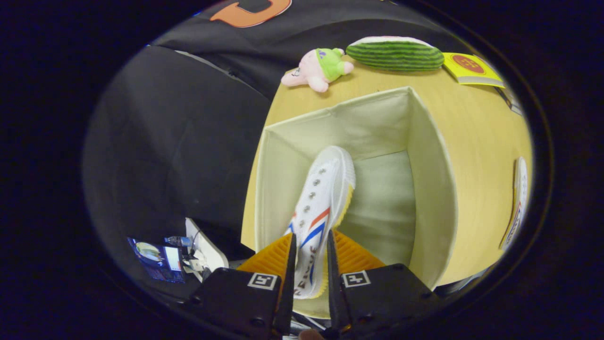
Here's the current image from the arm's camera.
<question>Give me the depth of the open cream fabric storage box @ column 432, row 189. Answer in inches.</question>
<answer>4.8 inches</answer>
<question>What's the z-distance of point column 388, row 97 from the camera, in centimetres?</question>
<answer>12.6 centimetres</answer>
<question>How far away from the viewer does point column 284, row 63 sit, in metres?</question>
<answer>0.525 metres</answer>
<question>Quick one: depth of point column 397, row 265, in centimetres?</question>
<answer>6.2 centimetres</answer>
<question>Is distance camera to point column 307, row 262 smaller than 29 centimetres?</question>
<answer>yep</answer>
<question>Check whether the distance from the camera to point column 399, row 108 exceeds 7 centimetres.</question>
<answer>yep</answer>
